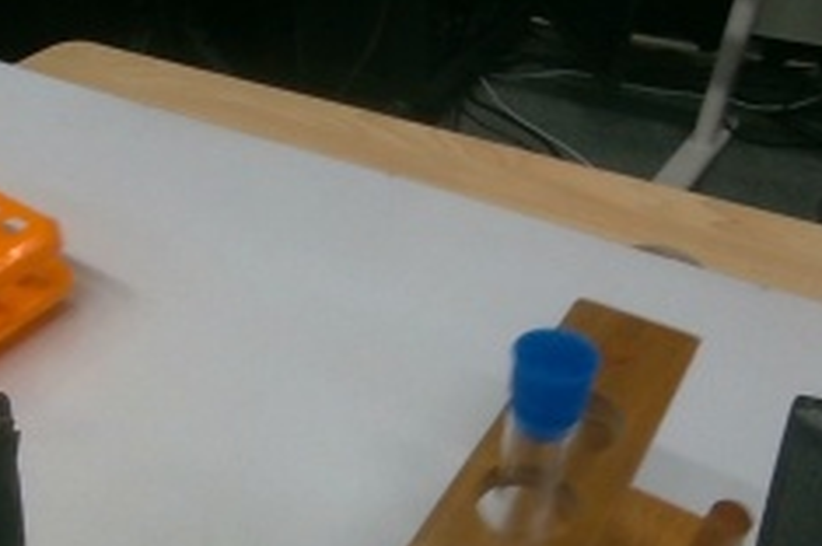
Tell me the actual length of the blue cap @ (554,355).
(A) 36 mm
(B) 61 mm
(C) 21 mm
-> (C)
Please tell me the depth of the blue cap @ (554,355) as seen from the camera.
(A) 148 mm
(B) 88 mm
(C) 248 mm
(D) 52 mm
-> (A)
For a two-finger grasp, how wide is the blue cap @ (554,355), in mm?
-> 15 mm
